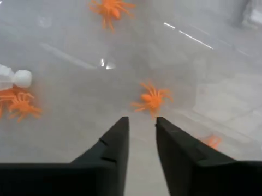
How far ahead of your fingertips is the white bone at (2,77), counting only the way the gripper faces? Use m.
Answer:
Around 0.030 m forward.
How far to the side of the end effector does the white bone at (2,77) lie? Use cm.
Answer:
From here, 10.4 cm left.
